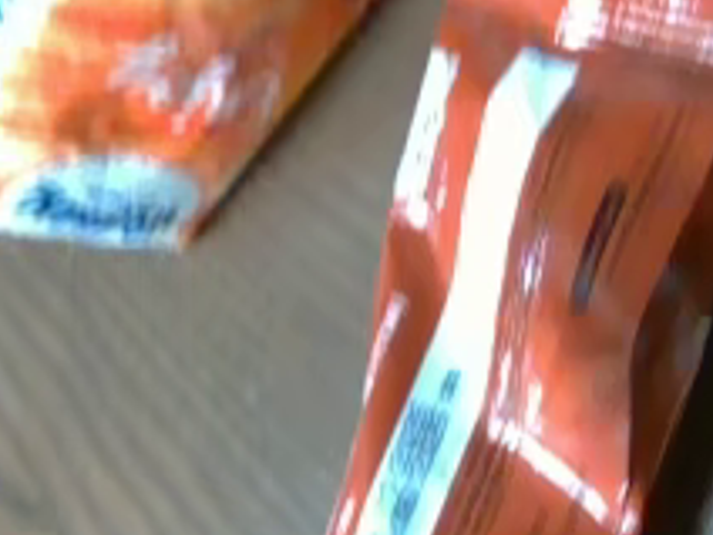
Given pixel (173, 354) and pixel (684, 526), return the one closer to the camera. Pixel (684, 526).
Is pixel (479, 304) less than 30 cm away from where the picture was taken? Yes.
What's the distance to pixel (42, 496) from the camera position, in centimeters? Approximately 24.3 cm.
What's the depth to pixel (11, 99), in centimeters? Approximately 16.3 cm.
So how far away from us is pixel (38, 439) in this picture, in centimeters? Approximately 24.4 cm.
